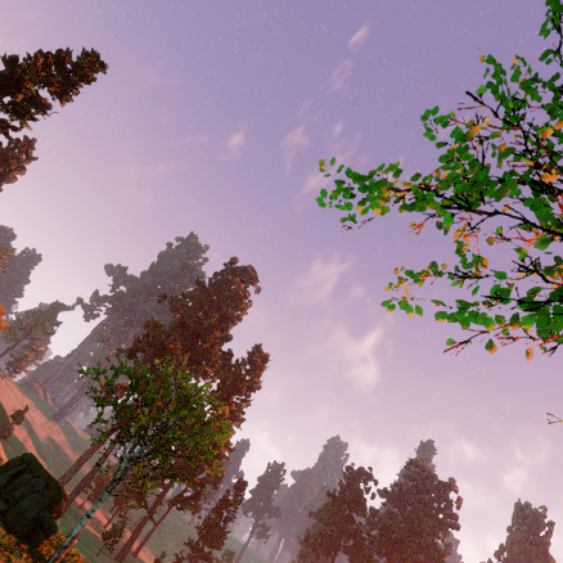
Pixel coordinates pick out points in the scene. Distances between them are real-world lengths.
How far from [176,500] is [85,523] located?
135 ft

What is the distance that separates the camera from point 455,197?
5.03 metres

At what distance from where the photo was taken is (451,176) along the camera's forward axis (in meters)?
5.04

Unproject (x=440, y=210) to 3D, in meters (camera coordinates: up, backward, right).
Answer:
(0.91, -5.24, 2.05)

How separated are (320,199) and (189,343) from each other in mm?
57606

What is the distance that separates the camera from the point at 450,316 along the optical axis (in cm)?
613

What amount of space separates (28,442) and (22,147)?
44.5 m

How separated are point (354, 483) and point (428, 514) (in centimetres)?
1376

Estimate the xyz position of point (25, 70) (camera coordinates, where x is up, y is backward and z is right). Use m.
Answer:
(15.06, -30.33, -18.23)

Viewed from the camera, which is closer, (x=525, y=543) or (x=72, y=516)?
(x=72, y=516)

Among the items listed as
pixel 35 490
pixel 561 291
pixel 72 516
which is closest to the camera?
pixel 561 291

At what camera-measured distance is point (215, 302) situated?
2243 inches

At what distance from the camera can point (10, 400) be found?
222 feet

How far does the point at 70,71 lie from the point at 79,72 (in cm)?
75

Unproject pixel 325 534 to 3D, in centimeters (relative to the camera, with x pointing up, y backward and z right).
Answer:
(-3762, -6022, 673)

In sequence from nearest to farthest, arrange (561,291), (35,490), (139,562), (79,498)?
(561,291) < (35,490) < (139,562) < (79,498)

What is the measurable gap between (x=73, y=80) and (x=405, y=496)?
7167cm

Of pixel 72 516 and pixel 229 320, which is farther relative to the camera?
pixel 229 320

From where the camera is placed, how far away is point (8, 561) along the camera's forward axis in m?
14.6

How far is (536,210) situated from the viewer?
5.89 meters

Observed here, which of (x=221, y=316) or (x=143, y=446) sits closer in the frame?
(x=143, y=446)

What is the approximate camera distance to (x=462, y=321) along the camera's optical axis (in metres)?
5.76

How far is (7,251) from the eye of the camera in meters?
75.6
